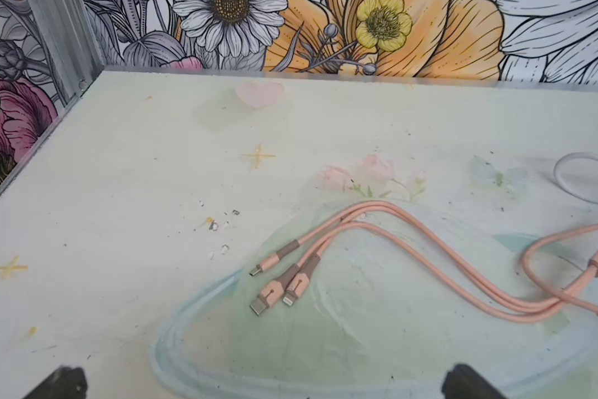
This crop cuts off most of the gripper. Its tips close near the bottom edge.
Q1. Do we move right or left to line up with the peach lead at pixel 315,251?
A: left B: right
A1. B

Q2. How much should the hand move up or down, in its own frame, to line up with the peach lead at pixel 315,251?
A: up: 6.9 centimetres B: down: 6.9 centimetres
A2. B

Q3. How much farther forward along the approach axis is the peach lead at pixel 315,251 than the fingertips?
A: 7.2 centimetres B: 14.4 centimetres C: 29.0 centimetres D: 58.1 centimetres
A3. B

